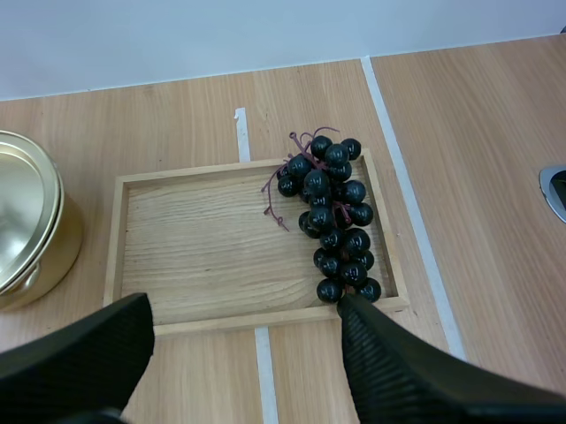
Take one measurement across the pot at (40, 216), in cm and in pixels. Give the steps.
Real size ≈ 13.3 cm
Edge pixels: (41, 147), (41, 295)
Size in the image = 295 - 147 = 148 px
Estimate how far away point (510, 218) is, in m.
0.34
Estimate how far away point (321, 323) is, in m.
0.30
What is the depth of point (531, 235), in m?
0.33
